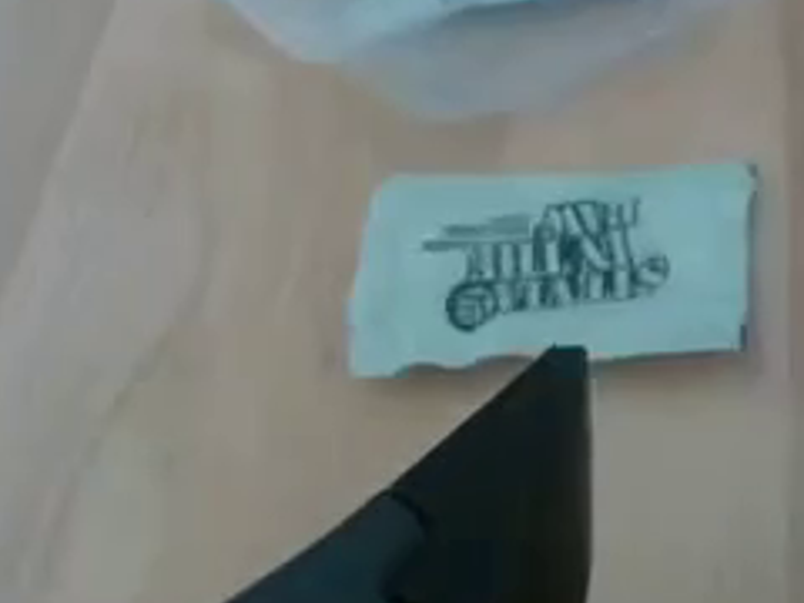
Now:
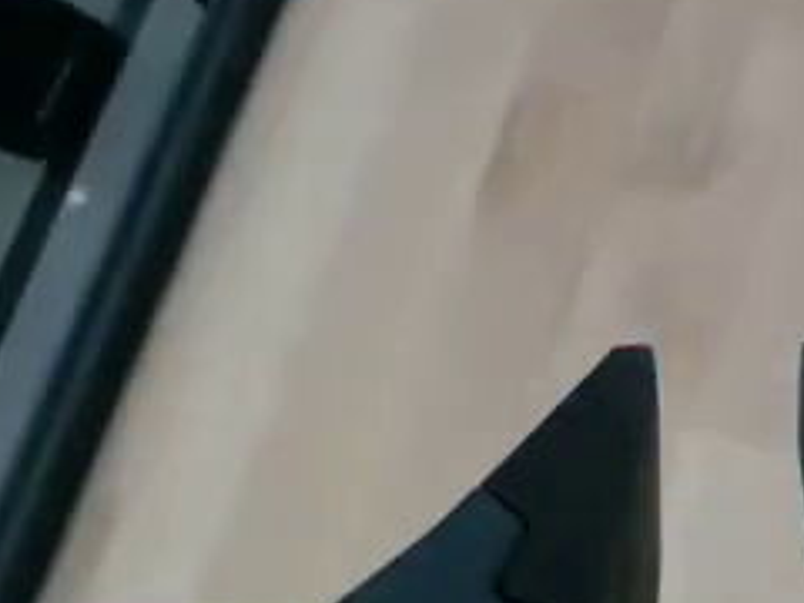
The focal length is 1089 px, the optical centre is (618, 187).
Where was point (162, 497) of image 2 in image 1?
out of view
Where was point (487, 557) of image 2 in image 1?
on the gripper
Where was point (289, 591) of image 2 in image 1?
out of view
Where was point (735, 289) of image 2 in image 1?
out of view
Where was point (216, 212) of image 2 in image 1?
out of view
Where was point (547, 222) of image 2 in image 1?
out of view
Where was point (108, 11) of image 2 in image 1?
out of view
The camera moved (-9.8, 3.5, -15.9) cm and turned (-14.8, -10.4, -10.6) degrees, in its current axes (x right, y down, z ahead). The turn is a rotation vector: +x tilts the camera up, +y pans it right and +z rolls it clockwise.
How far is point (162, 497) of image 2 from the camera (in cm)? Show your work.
In image 1: out of view, so can't triangulate
Estimated depth: about 36.7 cm
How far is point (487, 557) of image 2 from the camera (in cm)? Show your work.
In image 1: it moves with the camera, so can't triangulate
Estimated depth: about 6.4 cm
